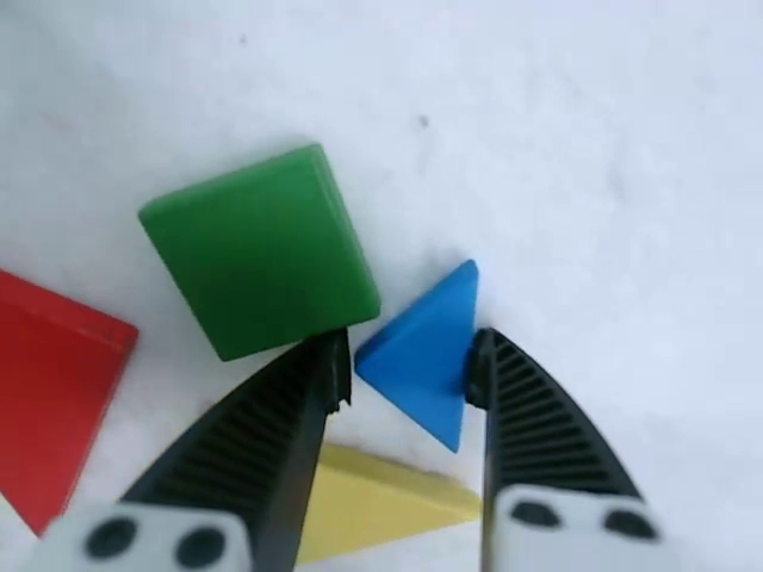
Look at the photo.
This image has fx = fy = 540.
> How wide is the green square at (258,244) where the fingers would close on it in m?
0.035
